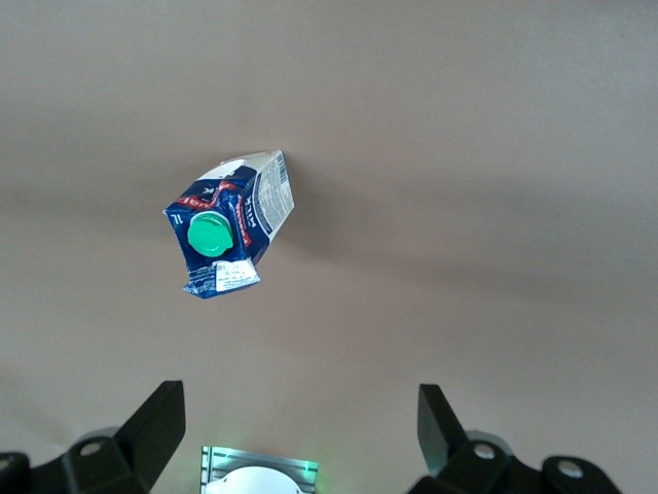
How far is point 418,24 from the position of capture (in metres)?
0.401

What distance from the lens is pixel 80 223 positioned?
0.504 metres

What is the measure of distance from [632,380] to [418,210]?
1.339 ft

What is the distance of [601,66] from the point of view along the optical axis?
1.339ft

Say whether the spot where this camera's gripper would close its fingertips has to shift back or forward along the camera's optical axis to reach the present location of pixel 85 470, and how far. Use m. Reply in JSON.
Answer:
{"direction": "back", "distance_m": 0.066}

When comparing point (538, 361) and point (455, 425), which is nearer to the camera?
point (455, 425)

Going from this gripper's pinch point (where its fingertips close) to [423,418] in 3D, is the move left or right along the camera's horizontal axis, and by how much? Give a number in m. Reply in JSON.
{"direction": "right", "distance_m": 0.043}

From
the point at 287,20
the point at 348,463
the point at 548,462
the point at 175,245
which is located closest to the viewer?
the point at 548,462

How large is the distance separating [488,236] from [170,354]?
47.0cm

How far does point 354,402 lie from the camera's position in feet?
1.968

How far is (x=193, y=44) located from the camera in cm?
41.7

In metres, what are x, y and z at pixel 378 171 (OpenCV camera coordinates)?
(0.055, -0.089, 0.461)

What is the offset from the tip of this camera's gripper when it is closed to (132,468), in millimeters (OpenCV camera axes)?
(-46, 3, -52)

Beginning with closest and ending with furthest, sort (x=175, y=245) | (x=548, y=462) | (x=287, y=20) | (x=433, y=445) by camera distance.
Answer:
(x=548, y=462)
(x=433, y=445)
(x=287, y=20)
(x=175, y=245)

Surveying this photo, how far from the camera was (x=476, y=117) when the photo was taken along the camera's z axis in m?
0.434

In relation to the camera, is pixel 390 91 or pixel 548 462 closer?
pixel 548 462

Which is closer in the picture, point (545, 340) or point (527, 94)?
point (527, 94)

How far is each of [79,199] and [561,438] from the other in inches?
30.23

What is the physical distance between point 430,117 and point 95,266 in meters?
0.464

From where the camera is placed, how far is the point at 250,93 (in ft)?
1.423

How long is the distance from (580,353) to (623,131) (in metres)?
0.298

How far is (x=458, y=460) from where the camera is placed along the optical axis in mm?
102

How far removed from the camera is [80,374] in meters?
0.601

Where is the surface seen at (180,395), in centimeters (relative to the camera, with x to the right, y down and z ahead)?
(-5.6, 5.4, 14.6)

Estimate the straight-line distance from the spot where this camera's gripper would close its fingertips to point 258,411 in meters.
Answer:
0.501

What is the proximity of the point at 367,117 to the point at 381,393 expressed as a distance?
0.392m

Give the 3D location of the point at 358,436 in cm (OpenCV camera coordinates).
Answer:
(4.3, 29.8, 62.8)
